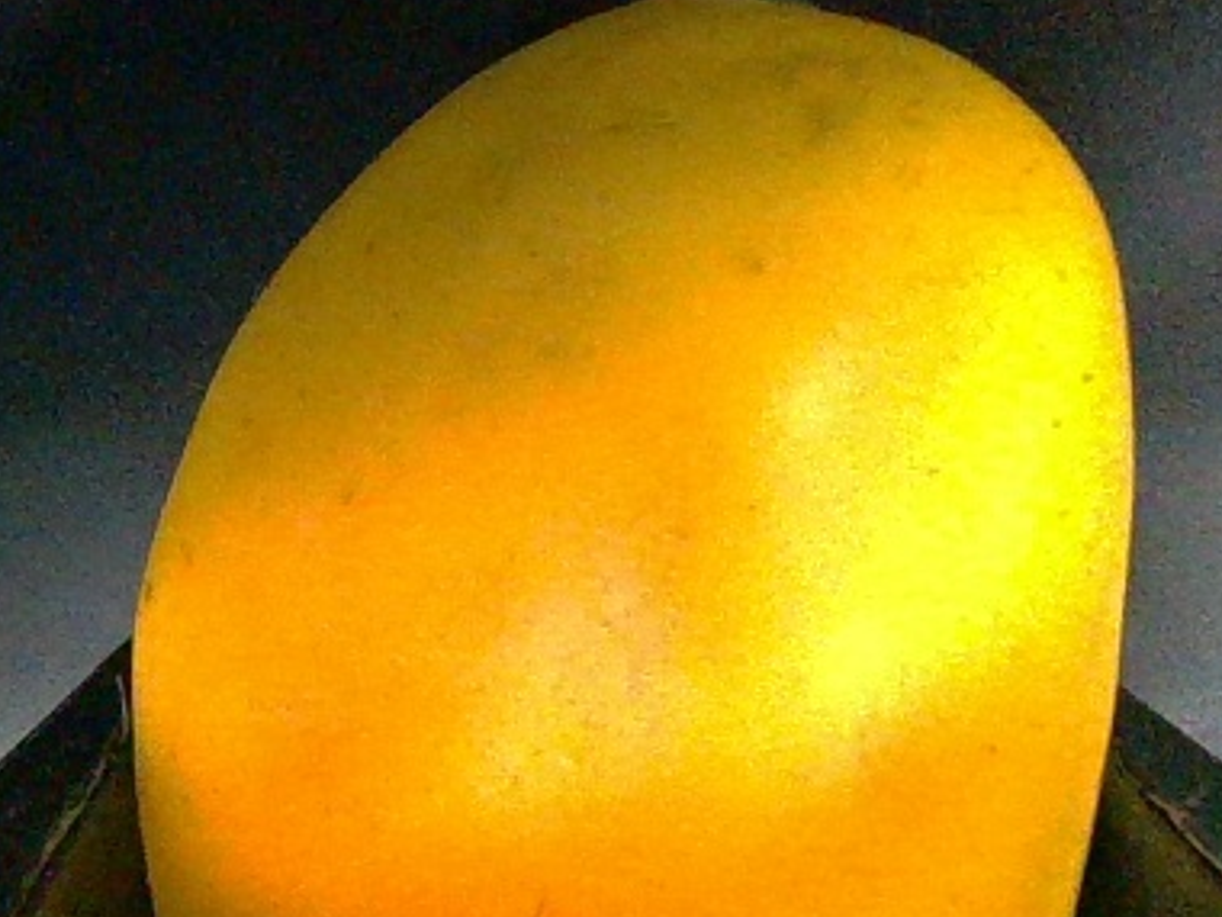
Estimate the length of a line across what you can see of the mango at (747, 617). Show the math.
Real span ≈ 5.6 cm
Opposite edges: (167, 495), (1117, 695)
Span in pixels = √((1117 − 167)² + (695 − 495)²) = 971 px
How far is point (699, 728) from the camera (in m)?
0.063
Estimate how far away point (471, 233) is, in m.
0.070
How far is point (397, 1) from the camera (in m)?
0.106
